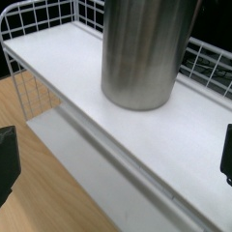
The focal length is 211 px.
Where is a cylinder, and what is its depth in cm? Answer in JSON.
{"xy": [144, 47], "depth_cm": 18.6}
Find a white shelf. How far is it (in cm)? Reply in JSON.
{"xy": [57, 53], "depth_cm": 31.9}
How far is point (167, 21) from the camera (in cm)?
17.1
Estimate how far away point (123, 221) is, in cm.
34.4
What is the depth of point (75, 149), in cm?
44.1
